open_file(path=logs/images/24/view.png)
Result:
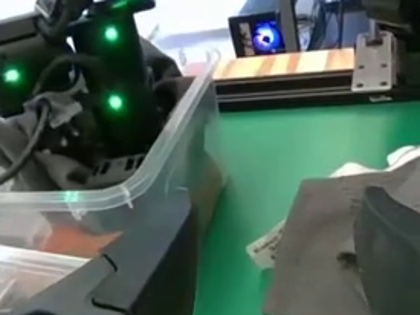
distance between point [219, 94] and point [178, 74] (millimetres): 283
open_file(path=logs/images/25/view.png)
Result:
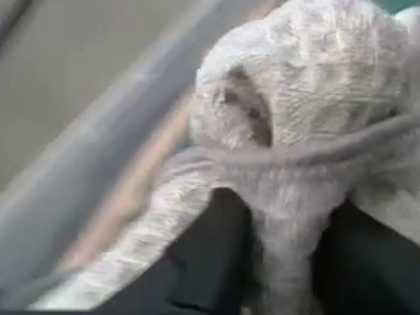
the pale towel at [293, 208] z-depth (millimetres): 90
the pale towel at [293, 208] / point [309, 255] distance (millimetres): 10
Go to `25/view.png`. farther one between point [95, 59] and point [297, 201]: point [95, 59]
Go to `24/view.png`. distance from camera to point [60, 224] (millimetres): 365
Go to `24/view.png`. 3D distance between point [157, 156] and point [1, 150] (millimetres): 138
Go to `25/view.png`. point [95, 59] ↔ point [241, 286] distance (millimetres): 1558
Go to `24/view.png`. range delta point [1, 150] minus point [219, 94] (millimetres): -350
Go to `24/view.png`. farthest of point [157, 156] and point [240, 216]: point [240, 216]
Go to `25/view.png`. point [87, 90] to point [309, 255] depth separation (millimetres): 1448
